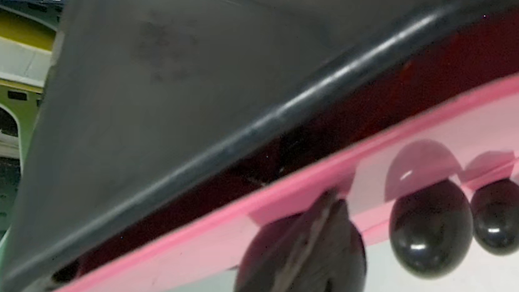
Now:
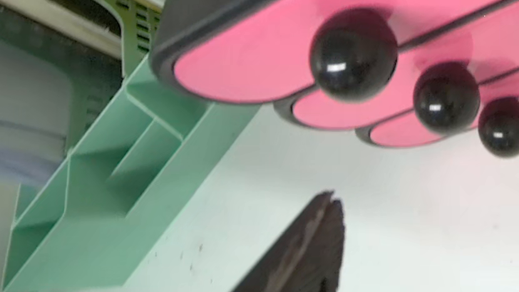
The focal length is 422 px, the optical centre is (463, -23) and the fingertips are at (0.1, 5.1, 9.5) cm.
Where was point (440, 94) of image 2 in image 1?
[424, 232]
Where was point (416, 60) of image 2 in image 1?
[389, 188]
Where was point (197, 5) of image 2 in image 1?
[56, 217]
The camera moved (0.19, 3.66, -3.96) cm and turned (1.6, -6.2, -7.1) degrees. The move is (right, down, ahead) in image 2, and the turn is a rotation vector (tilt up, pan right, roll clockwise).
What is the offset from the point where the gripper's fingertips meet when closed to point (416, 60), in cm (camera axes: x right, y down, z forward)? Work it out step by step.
In image 1: (389, 188)
Lens distortion: small
With the camera's turn undone = (389, 188) rotated by (-1.6, 6.2, 7.1) degrees = (409, 191)
Parallax in y = 191 − 60 = 131 px
Pixels from centre = 191 − (-23) = 214 px
Depth = (focal length × move down − pixels from centre × move ahead) / parallax = (422 × 3.66 − 214 × (-3.96)) / 131 = (1544.52 − (-847.44)) / 131 = 2391.96 / 131 = 18.3 cm
Right of the camera ≈ -2.0 cm
Down from the camera ≈ 3.3 cm
Offset = (right, down, depth) − fingertips = (-2.0, 3.3, 18.3) − (0.1, 5.1, 9.5) = (-2.1, -1.8, 8.8) cm
Between the fingers? no
